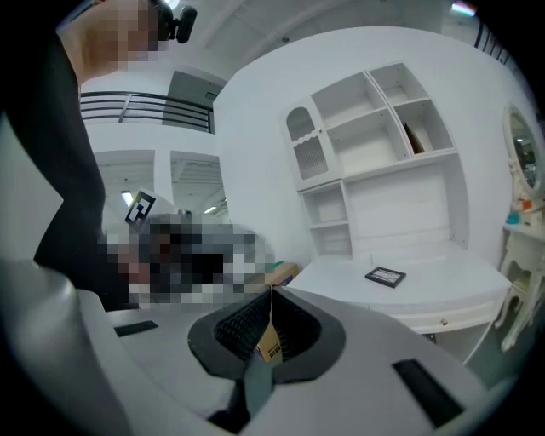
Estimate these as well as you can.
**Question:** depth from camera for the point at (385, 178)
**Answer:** 68.8 cm.

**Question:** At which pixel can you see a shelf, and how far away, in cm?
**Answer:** (375, 140), 66.9 cm

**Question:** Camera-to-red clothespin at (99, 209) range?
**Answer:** Not in this picture.

